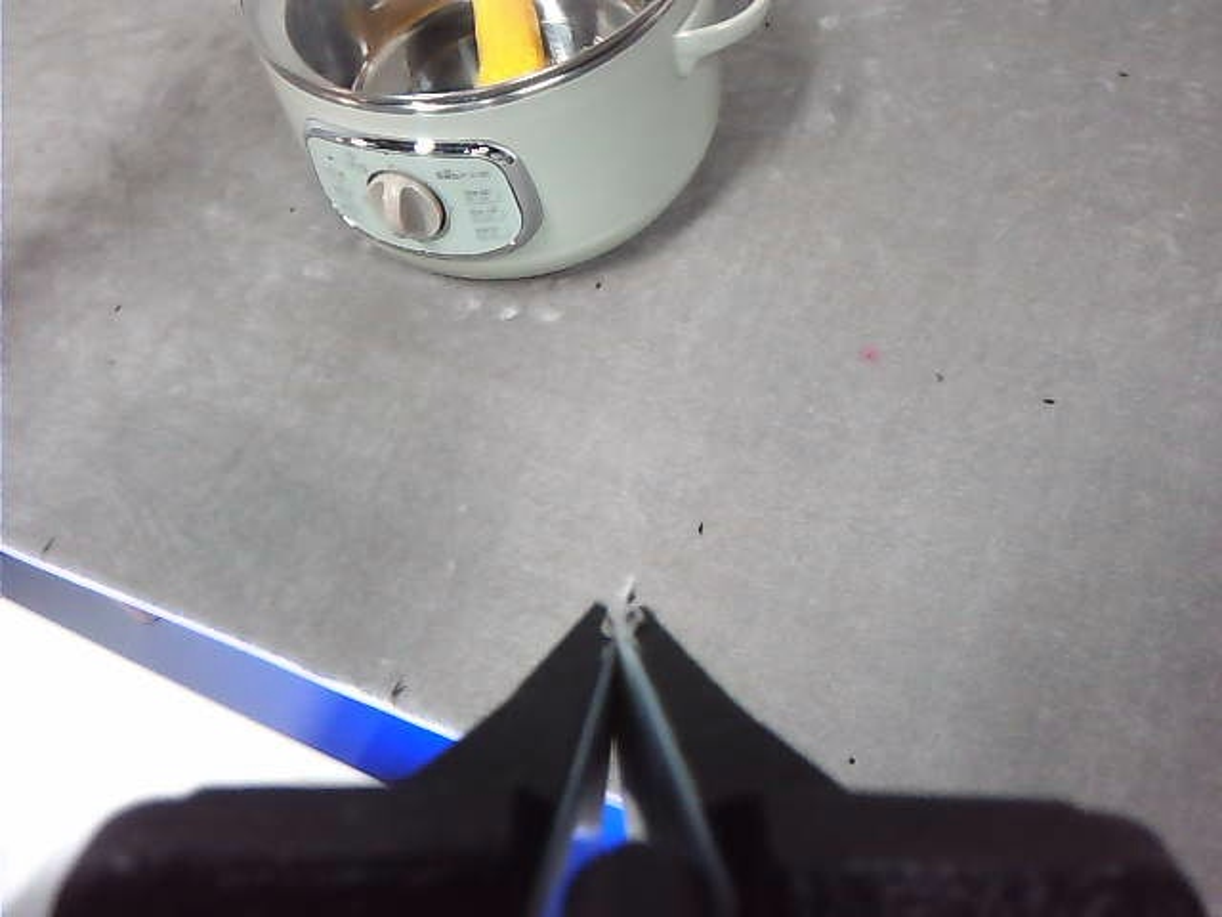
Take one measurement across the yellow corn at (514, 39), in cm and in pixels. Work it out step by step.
Real size ≈ 3.6 cm
Edges: (478, 43), (539, 37)
Apparent size = sqrt((539 - 478)^2 + (43 - 37)^2) = 61 px
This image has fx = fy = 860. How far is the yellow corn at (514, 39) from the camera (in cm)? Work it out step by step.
Depth = focal length * real size / apparent size = 860 * 3.6 / 61 = 50.8 cm
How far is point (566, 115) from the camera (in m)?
0.394
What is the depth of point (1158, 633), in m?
0.370
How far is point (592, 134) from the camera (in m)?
0.409
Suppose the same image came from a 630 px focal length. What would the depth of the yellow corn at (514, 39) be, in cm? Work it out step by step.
Depth = focal length * real size / apparent size = 630 * 3.6 / 61 = 37.2 cm
